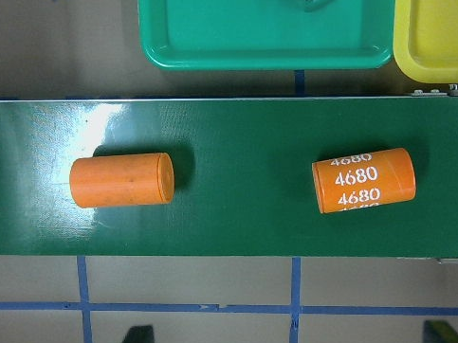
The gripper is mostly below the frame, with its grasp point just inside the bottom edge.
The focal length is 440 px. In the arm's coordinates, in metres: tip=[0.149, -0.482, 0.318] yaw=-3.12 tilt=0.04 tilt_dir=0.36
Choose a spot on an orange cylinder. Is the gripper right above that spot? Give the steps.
Orange cylinder: pixel (378, 178)
Spot straight below the gripper: (277, 201)
Offset right in the picture ≈ 0.086 m
Offset up in the picture ≈ 0.025 m
Picture right, in the arm's axes = (cos(yaw), sin(yaw)) = (cos(-3.12), sin(-3.12)) = (-1.000, -0.022)
Picture up, in the arm's axes = (-sin(yaw), cos(yaw)) = (0.022, -1.000)
Move = offset right × picture right + offset up × picture up = 0.086 × (-1.000, -0.022) + 0.025 × (0.022, -1.000) = (-0.085, -0.027) m
Target = tip + move = (0.149, -0.482) + (-0.085, -0.027) = (0.064, -0.509) m
Distance to move = √((-0.085)² + (-0.027)²) = 0.089 m
Lined up (within 0.02 m)? 0.089 ≥ 0.02, so no
